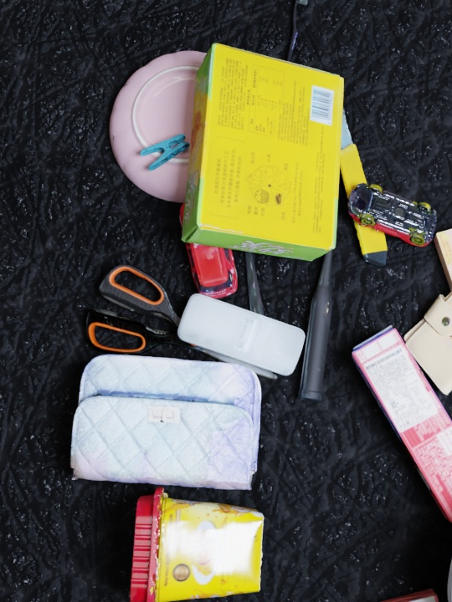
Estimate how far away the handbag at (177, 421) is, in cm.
81.3
